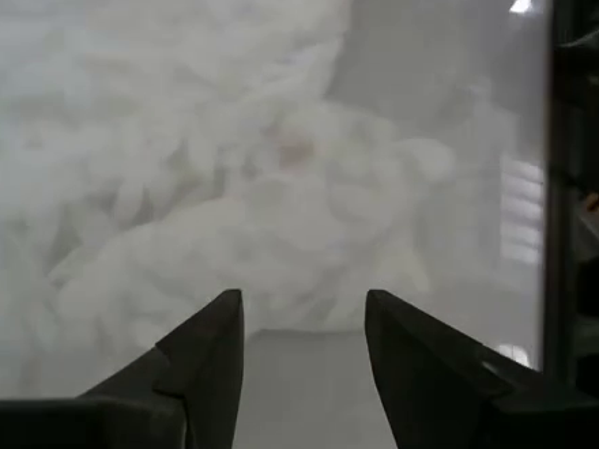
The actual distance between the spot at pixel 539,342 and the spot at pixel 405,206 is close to 0.09 meters.
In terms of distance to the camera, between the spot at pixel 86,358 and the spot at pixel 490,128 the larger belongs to the spot at pixel 490,128.
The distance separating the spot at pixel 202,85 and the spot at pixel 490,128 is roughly 0.15 meters.
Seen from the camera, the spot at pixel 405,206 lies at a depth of 0.21 meters.
